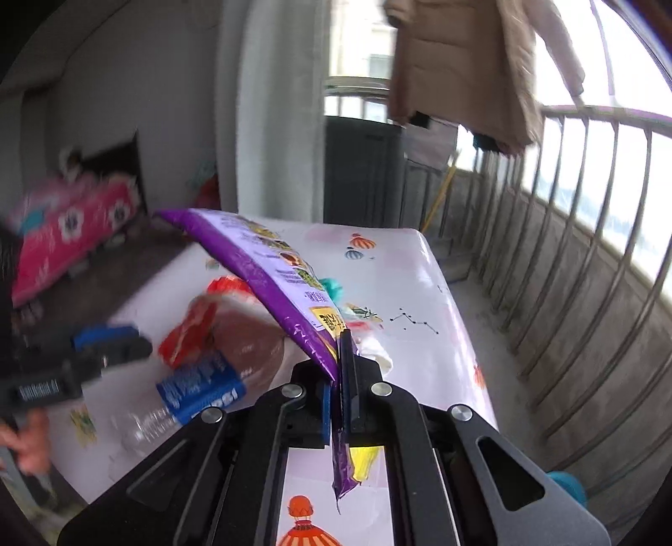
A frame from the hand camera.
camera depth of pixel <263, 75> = 28 in
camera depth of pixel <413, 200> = 64 in
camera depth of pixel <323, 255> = 22 in
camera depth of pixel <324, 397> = 3 in
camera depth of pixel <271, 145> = 35 in
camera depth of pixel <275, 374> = 11 in
